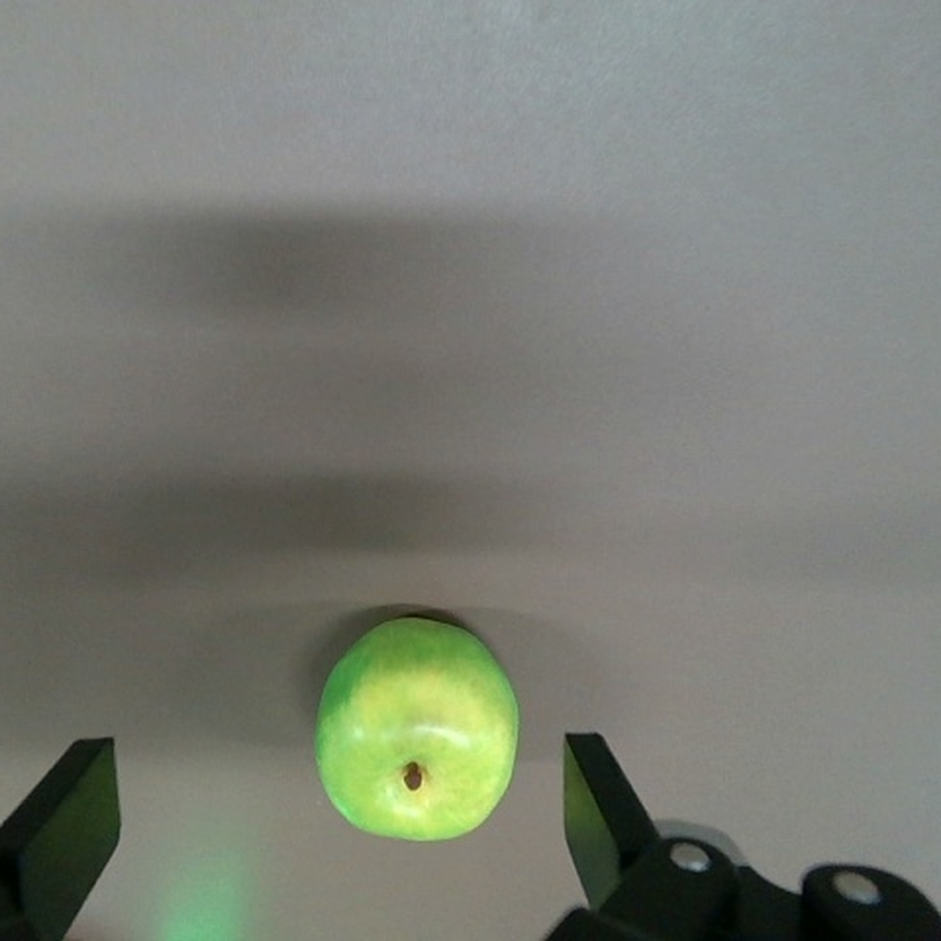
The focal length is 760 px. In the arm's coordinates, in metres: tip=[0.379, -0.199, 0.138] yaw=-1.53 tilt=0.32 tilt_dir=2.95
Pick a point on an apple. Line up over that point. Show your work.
Apple: pixel (418, 704)
Where the gripper would land: (387, 471)
Offset right in the image: about 0.014 m
Offset up in the image: about -0.068 m
Image right, in the arm's axes = (cos(yaw), sin(yaw)) = (cos(-1.53), sin(-1.53)) = (0.041, -0.999)
Image up, in the arm's axes = (-sin(yaw), cos(yaw)) = (0.999, 0.041)
Move = offset right * image right + offset up * image up = 0.014 * (0.041, -0.999) + (-0.068) * (0.999, 0.041) = (-0.067, -0.017) m
Target = tip + move = (0.379, -0.199) + (-0.067, -0.017) = (0.312, -0.216) m
Length of the move = sqrt((-0.067)^2 + (-0.017)^2) = 0.069 m
Lined up already (within 0.02 m)? 0.069 >= 0.02, so no
